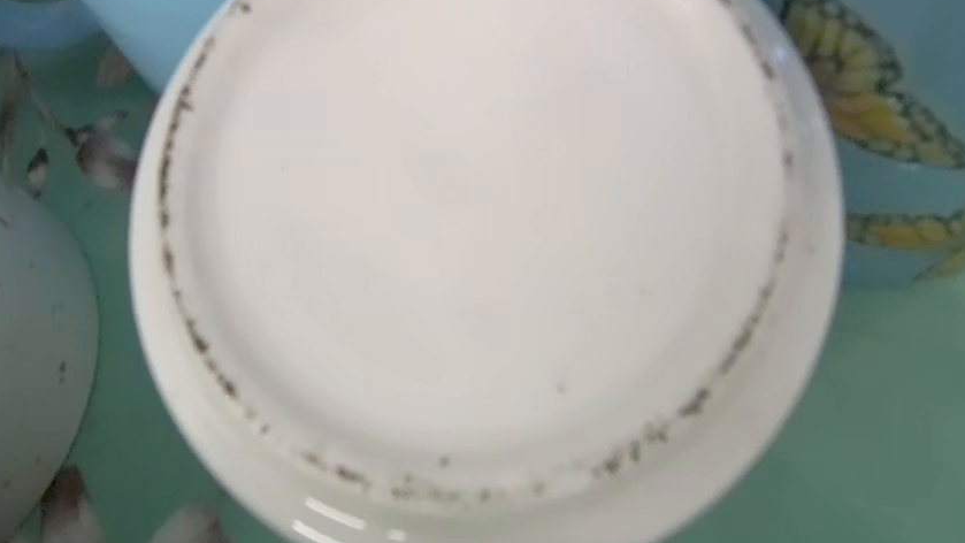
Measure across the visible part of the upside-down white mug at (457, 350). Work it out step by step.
Physical size ≈ 6.8 cm
Edges: (141, 157), (710, 504)
Size in pixels = √((710 - 141)² + (504 - 157)²) = 666 px
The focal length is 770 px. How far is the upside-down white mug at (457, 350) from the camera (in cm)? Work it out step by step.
Depth = focal length × physical size / size in pixels = 770 × 6.8 / 666 = 7.9 cm
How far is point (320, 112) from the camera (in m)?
0.088
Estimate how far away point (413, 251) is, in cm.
8.1
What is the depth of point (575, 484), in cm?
6.9
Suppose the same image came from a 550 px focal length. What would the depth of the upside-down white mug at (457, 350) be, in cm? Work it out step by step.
Depth = focal length × physical size / size in pixels = 550 × 6.8 / 666 = 5.6 cm
